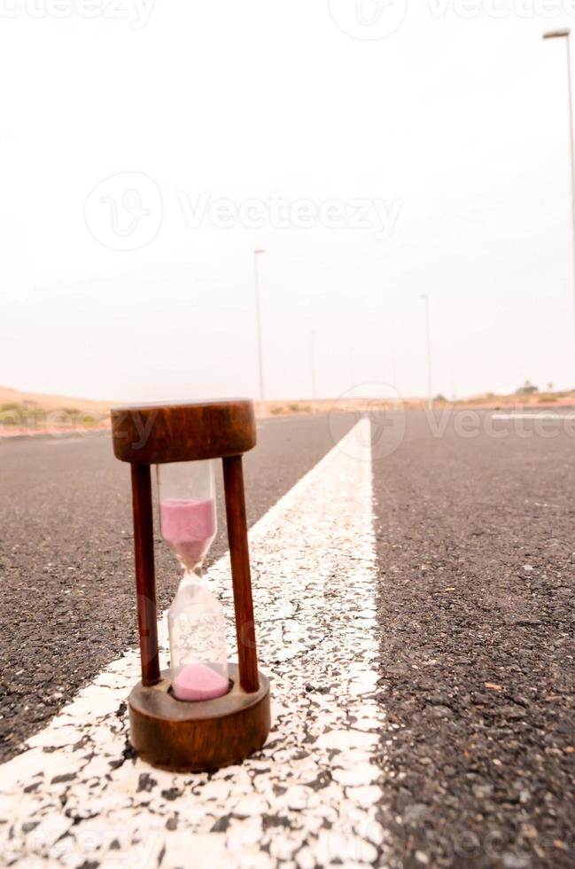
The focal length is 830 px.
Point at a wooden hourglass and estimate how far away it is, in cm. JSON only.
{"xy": [247, 685], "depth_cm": 31.1}
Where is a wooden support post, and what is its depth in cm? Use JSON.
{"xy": [240, 573], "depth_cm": 31.5}
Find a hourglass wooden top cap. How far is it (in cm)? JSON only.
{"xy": [182, 431], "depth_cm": 29.4}
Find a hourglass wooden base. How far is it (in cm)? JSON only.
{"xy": [198, 726], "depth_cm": 29.3}
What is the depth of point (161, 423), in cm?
29.3
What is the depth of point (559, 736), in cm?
29.7
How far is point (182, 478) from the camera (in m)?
0.309
